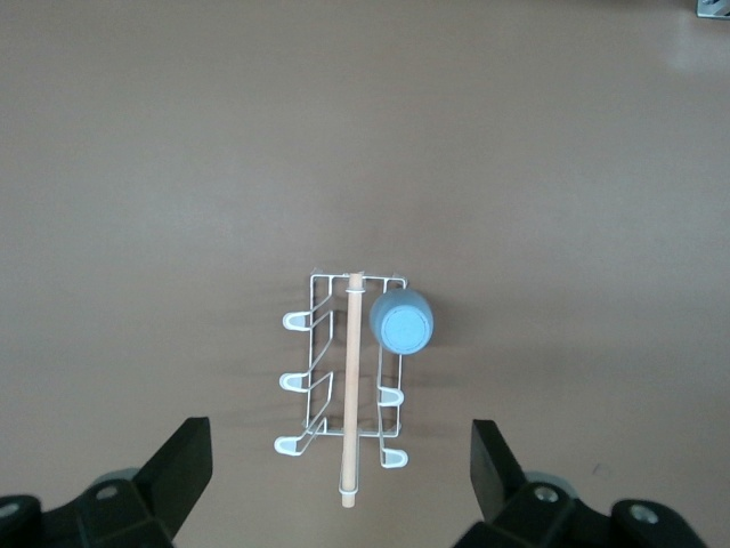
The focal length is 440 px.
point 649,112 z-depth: 61cm
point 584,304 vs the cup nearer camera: the cup
